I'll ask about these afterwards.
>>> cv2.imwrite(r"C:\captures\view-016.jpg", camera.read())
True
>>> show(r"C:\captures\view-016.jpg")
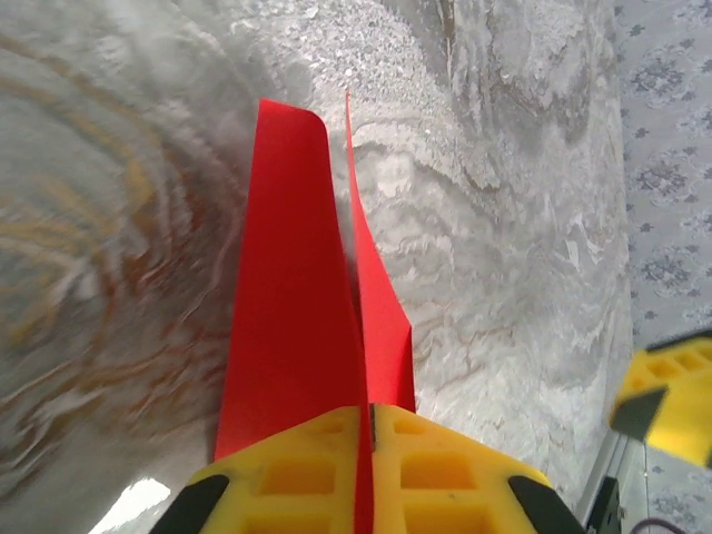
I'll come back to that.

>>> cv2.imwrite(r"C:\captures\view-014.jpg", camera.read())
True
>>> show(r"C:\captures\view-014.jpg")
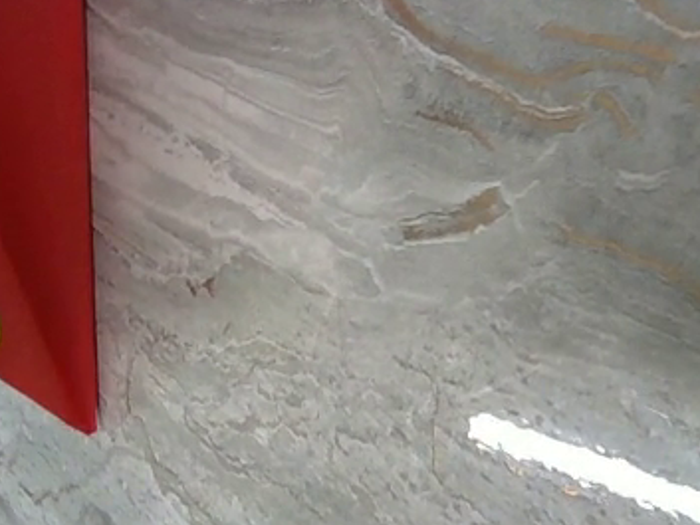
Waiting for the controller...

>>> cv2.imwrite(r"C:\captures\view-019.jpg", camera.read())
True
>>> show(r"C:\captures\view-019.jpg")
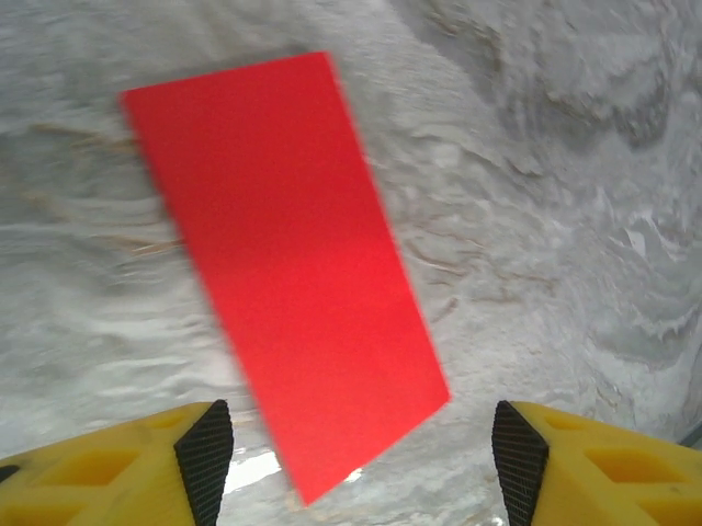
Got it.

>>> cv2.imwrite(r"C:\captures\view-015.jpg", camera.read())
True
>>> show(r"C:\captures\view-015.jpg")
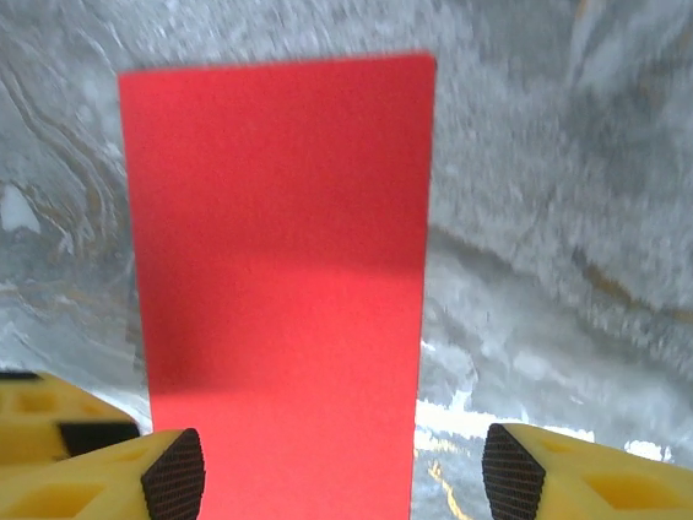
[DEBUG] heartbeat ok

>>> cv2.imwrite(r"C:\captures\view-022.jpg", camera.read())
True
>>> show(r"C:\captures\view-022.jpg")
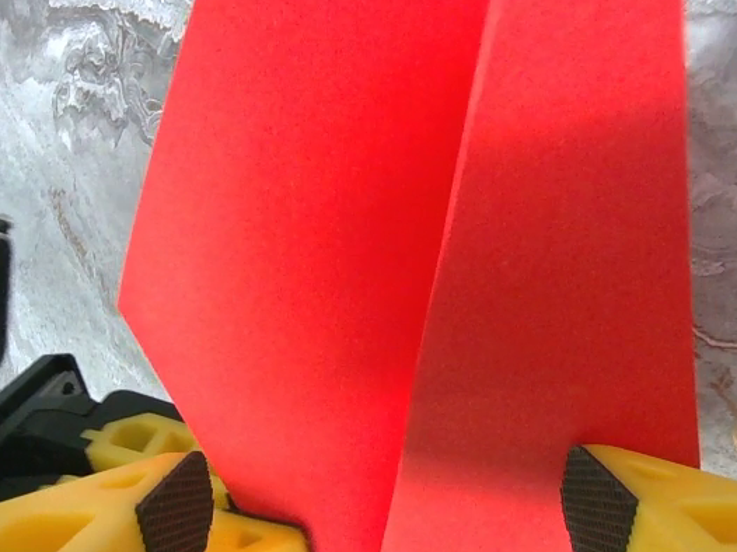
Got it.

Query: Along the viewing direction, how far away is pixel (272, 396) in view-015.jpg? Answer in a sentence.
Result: It's about 14.8 cm away.
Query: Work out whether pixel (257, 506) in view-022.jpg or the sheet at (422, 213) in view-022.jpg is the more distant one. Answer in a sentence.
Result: Pixel (257, 506) in view-022.jpg is deeper.
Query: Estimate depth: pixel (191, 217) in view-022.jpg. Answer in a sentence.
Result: It's about 10.8 cm away.
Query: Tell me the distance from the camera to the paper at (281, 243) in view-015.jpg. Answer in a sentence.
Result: It's roughly 13.5 cm from the lens.
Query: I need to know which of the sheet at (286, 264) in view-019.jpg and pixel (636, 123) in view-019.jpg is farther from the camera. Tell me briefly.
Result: Pixel (636, 123) in view-019.jpg.
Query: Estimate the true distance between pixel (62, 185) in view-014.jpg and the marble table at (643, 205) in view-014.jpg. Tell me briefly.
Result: approx 15.9 cm
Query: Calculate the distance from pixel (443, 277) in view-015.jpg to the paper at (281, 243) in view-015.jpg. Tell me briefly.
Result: Close to 4.6 cm.
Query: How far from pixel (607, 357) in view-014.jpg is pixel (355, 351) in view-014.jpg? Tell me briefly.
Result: roughly 5.7 cm
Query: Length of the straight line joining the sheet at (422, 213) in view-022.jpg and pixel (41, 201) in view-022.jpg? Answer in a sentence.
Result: My estimate is 34.5 cm.
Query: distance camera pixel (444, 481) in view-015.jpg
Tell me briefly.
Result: Around 13.1 cm.
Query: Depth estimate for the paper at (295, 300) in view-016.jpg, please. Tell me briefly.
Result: Maybe 11.7 cm.
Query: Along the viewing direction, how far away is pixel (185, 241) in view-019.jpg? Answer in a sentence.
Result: It's roughly 17.6 cm from the lens.
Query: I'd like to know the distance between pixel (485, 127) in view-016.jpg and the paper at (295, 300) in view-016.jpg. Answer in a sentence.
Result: It's about 15.2 cm.
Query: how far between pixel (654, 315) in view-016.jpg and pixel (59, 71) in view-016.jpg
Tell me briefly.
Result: Estimated: 64.7 cm.
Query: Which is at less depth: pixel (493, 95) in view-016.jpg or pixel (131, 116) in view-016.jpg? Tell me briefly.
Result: Closer: pixel (131, 116) in view-016.jpg
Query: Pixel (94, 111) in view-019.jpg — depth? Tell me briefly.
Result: 16.2 cm from the camera.
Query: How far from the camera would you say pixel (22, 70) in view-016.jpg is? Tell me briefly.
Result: About 7.6 cm from the camera.
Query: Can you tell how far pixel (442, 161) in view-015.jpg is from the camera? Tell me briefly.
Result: Looks like 11.3 cm.
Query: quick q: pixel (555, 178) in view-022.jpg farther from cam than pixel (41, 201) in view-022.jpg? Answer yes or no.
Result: No
